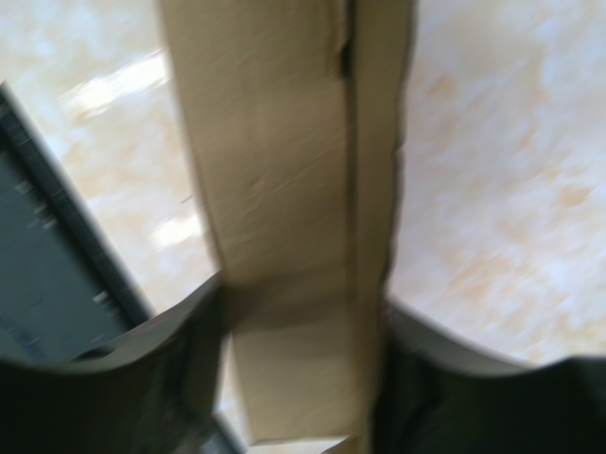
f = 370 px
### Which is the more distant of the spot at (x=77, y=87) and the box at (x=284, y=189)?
The spot at (x=77, y=87).

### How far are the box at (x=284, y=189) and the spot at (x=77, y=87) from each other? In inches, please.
Approx. 5.4 in.

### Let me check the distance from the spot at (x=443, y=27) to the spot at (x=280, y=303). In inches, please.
Approx. 6.2 in.

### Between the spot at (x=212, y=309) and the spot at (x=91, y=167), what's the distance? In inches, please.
Approx. 5.4 in.

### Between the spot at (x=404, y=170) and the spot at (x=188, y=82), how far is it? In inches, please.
Approx. 5.6 in.

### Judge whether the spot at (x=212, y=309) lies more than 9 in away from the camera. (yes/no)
No.

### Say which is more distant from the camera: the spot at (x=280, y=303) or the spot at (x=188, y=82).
The spot at (x=280, y=303).

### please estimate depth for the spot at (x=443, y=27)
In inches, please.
Approx. 7.2 in.

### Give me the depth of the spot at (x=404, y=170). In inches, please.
Approx. 8.3 in.

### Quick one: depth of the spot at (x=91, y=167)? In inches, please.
Approx. 7.8 in.

